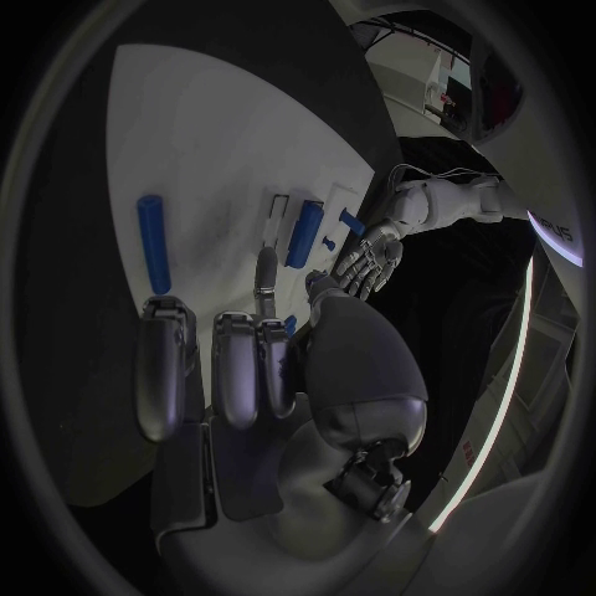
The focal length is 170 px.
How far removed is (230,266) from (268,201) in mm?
55

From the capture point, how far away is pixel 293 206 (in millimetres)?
157

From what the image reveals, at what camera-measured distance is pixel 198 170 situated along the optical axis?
0.249ft

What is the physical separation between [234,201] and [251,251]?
4.8 cm

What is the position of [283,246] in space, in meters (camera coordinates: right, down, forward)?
(-0.011, -0.046, 0.186)

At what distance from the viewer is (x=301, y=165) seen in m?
0.132

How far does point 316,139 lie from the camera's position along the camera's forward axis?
12.6 centimetres

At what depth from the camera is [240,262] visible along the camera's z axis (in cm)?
14.6

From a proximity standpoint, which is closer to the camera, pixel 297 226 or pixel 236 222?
pixel 236 222

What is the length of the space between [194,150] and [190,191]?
0.064 ft

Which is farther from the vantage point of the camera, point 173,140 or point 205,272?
point 205,272

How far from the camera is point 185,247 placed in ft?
0.317

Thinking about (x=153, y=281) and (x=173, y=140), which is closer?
(x=173, y=140)

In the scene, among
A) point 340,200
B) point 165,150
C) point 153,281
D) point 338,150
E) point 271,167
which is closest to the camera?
point 165,150

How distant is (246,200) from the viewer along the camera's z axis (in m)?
0.113

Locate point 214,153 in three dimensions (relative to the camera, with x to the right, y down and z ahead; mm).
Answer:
(-46, -67, 77)

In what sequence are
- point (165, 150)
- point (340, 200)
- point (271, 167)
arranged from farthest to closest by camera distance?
point (340, 200), point (271, 167), point (165, 150)

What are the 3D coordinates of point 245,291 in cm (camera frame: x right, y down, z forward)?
(-5.2, -0.6, 17.8)

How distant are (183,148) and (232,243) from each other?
71 mm

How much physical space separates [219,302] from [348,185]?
0.700 ft

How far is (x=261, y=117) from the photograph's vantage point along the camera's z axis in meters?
0.082

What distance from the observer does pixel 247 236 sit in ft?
0.442
